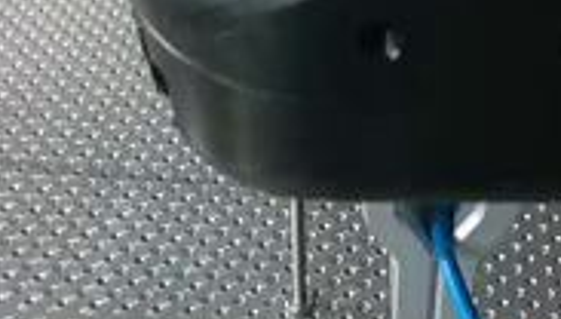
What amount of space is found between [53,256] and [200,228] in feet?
0.32

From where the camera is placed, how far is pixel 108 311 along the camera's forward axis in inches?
23.20

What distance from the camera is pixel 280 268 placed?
611 mm

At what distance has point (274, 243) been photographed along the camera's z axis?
2.064ft

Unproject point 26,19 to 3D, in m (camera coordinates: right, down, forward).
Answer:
(-0.214, -0.116, 0.831)

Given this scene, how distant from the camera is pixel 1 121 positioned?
731mm

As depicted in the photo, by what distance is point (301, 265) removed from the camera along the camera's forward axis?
566mm

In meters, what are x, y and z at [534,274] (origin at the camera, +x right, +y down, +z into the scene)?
(0.168, 0.075, 0.602)

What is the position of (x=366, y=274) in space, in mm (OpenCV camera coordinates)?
(56, 75, 606)

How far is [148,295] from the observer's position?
599 millimetres

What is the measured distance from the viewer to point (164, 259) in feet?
2.04

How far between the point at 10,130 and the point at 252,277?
0.24 m

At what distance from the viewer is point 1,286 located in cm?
60.8

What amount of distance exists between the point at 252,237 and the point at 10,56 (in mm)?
288

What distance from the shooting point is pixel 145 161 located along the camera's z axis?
694mm
